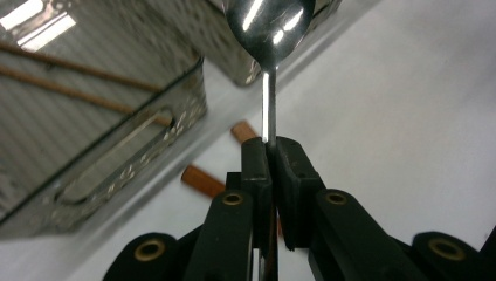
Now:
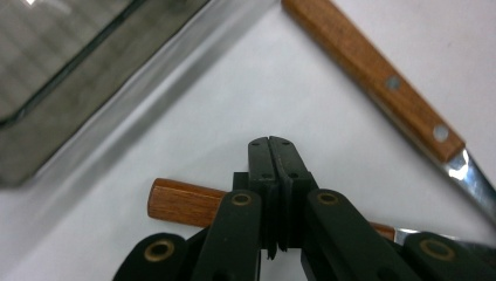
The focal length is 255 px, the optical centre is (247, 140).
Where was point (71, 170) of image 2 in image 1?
[102, 223]
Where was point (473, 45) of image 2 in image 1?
[332, 157]
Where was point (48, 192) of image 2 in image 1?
[86, 237]
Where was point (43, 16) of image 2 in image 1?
[94, 131]
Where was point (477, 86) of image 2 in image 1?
[334, 180]
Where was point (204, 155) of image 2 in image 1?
[182, 216]
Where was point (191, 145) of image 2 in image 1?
[175, 210]
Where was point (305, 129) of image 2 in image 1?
hidden
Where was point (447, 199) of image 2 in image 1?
hidden
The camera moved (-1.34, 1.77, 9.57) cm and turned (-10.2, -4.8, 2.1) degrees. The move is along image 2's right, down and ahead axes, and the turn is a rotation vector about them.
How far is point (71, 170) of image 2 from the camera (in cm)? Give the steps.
Same point in image 1: (102, 223)
Lens distortion: small
Corrected for the turn = (102, 223) rotated by (10.2, 4.8, -2.1) degrees = (136, 177)
Disparity in x = 136 - 71 = 65 px
Pixels from centre = 136 - 247 = -111 px
Depth = (focal length * move right - pixels from centre * move ahead) / disparity = (255 * (-1.34) - (-111) * 9.57) / 65 = (-341.7 - (-1062.27)) / 65 = 720.57 / 65 = 11.1 cm
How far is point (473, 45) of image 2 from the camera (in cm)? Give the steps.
Same point in image 1: (332, 157)
Lens distortion: small
Corrected for the turn = (332, 157) rotated by (10.2, 4.8, -2.1) degrees = (357, 108)
Disparity in x = 357 - 473 = -116 px
Pixels from centre = 357 - 247 = 110 px
Depth = (focal length * move right - pixels from centre * move ahead) / disparity = (255 * (-1.34) - 110 * 9.57) / (-116) = (-341.7 - 1052.7) / (-116) = -1394.4 / (-116) = 12.0 cm
